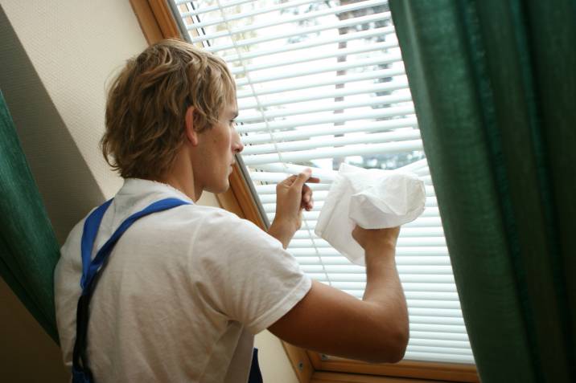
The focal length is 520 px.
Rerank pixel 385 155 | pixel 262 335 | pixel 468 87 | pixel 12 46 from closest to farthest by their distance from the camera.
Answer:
pixel 468 87
pixel 12 46
pixel 385 155
pixel 262 335

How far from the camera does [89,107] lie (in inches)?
52.3

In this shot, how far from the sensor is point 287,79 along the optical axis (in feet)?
4.98

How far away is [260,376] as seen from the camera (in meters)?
1.28

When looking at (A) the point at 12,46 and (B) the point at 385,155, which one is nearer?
(A) the point at 12,46

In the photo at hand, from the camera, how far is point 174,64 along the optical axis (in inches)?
44.8

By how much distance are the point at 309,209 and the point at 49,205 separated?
2.27 ft

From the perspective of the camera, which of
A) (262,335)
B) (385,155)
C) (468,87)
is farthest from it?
(262,335)

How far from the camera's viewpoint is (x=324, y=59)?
1428 mm

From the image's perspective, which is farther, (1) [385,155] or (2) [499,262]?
(1) [385,155]

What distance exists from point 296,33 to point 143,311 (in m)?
0.83

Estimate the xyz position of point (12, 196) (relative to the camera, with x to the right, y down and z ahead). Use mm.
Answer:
(-589, 10, 1111)

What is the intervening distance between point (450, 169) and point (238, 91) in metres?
0.79

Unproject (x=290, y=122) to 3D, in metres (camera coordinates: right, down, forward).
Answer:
(0.01, -0.20, 1.54)

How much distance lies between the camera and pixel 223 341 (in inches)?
40.7

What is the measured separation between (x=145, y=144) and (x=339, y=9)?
59 centimetres

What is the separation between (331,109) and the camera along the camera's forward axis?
1.45 metres

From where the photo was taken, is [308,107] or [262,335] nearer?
[308,107]

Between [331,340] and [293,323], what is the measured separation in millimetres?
78

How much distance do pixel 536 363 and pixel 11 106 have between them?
1396 mm

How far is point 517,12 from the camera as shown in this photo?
2.89 feet

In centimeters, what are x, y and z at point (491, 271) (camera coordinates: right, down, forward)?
(41, 16, 105)

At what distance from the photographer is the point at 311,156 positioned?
1554 mm
